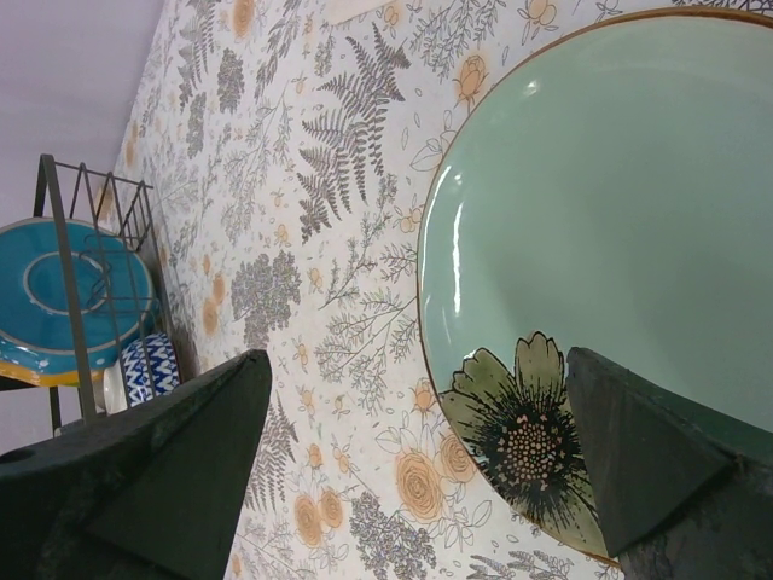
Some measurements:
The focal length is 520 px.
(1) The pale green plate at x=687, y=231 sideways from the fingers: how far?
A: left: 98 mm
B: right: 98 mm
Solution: B
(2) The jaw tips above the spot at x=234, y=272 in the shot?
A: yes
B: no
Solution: B
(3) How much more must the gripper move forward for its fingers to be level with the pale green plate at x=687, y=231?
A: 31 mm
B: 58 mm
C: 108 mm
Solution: B
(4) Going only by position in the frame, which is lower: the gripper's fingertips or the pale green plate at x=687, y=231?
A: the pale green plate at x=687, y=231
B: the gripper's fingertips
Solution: B
